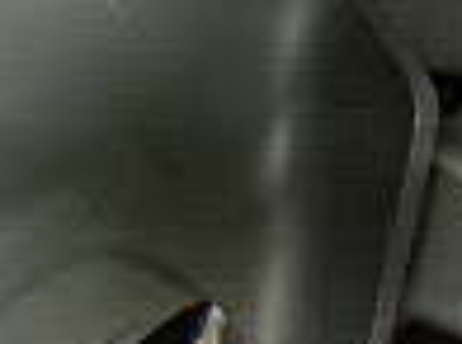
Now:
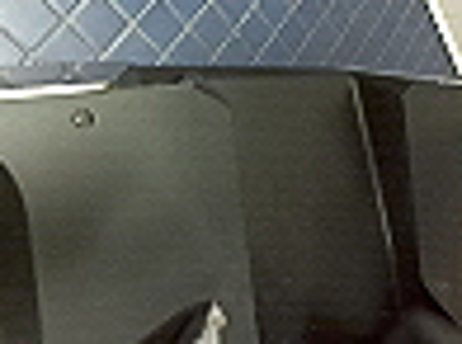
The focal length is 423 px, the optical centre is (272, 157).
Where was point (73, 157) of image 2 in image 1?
out of view
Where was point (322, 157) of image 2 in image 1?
out of view
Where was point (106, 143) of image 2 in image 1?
out of view
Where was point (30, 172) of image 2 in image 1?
out of view
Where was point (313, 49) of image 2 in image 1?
out of view
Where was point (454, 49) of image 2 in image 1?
out of view
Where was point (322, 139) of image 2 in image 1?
out of view
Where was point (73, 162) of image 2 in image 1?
out of view
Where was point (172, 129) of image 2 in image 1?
out of view
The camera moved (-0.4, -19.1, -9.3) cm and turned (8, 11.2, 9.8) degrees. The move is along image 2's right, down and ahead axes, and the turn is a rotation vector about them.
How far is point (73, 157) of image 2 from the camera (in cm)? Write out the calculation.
Match in image 1: out of view, so can't triangulate
Depth ~ 21.7 cm
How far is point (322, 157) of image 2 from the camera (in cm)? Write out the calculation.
Match in image 1: out of view, so can't triangulate
Depth ~ 38.5 cm
